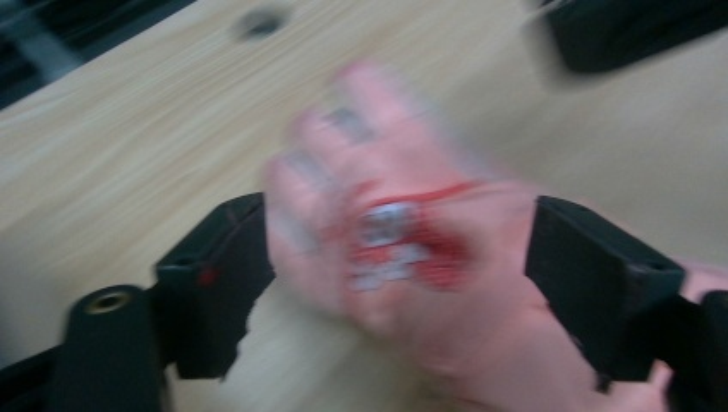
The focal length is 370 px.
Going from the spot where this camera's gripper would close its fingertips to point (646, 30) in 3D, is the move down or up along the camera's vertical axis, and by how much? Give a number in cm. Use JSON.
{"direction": "up", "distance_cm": 4.9}

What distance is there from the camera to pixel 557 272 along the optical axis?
3.35 inches

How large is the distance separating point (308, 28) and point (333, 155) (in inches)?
9.00

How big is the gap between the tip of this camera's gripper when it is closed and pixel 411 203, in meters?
0.029

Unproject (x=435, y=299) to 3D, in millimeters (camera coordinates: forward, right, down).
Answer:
(143, 27, 36)

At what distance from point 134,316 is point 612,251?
8.5 centimetres

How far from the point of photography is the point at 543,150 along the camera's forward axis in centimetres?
25.3

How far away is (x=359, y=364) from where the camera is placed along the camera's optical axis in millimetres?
196

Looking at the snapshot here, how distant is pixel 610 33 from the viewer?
0.090 meters

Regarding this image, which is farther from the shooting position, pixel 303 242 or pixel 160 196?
pixel 160 196

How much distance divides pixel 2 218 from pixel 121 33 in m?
1.466

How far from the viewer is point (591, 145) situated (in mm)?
251

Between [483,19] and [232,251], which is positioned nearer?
[232,251]

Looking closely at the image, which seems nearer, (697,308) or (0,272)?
(697,308)

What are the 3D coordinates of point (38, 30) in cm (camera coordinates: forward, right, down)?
(142.5, -125.1, -67.8)

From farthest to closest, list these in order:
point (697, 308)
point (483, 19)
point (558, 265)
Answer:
point (483, 19), point (558, 265), point (697, 308)

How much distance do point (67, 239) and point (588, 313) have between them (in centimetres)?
30.3

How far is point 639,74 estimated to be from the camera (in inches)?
10.96

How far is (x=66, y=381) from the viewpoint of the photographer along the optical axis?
49 millimetres

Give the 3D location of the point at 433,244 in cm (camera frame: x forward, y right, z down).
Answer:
(14.0, 2.6, 1.4)

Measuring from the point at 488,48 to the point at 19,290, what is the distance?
0.377 m

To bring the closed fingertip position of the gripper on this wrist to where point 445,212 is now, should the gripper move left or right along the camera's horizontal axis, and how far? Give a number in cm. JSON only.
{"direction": "right", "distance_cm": 2.0}

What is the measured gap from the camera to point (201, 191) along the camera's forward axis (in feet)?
0.858

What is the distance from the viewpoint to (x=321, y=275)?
0.165 m

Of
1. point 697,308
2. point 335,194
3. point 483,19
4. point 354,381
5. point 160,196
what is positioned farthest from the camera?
point 483,19

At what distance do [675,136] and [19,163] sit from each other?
18.97 inches

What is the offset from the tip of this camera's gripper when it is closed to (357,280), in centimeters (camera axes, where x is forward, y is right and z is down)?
(4.0, -1.2, 2.3)
